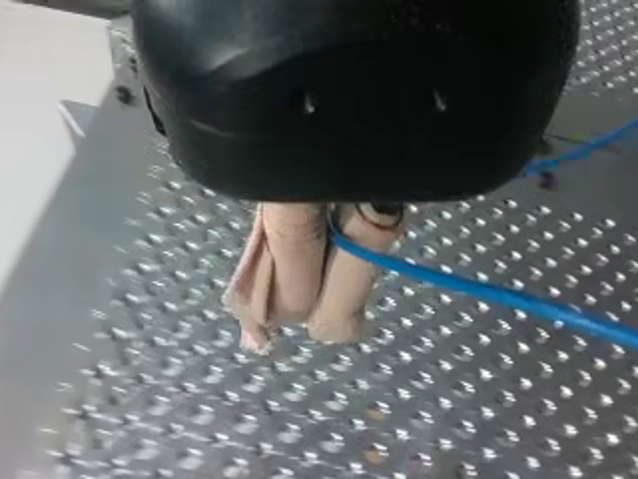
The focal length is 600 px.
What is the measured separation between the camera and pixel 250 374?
11.29 inches

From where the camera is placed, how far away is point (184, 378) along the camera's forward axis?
281 mm

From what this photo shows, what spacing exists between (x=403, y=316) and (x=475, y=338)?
38 millimetres

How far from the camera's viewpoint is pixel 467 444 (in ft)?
0.93

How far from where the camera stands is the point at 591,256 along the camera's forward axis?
0.36 m

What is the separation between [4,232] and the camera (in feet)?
1.16

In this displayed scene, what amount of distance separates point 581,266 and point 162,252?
23.6cm

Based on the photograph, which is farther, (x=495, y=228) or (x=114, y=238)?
(x=495, y=228)

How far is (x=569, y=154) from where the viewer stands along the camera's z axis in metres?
0.41

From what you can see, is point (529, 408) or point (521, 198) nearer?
point (529, 408)

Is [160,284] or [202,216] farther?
[202,216]

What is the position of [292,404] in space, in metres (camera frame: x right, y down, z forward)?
(-0.013, 0.077, 0.281)

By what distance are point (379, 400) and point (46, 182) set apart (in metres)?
0.25

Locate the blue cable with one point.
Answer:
(533, 304)

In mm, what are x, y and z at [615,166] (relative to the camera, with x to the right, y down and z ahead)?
(193, -47, 411)

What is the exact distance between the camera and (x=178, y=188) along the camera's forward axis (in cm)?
35.0

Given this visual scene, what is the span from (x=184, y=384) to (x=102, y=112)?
0.19 m

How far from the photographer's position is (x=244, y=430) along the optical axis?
0.887 ft
